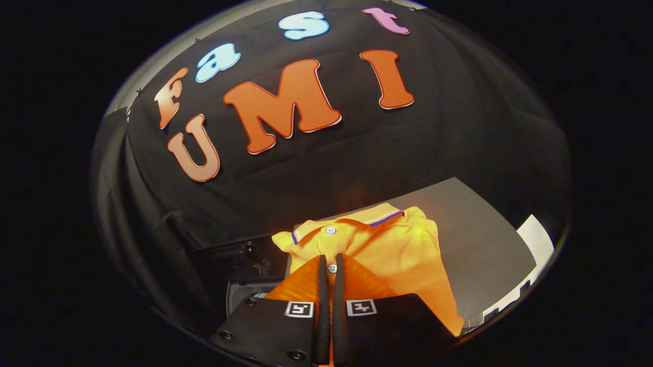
Work out whether the surface at <300, 205> or the surface at <285, 154> is the more distant one.
surface at <300, 205>

Camera-to-surface at <338, 185> range in centimeters? Leave out the unit.
68.1

What's the depth to the surface at <214, 104> in centimeters? Leave out the unit.
43.1

Does the surface at <299, 156> sit beyond the 100 cm mark from the camera? Return a boolean.
False

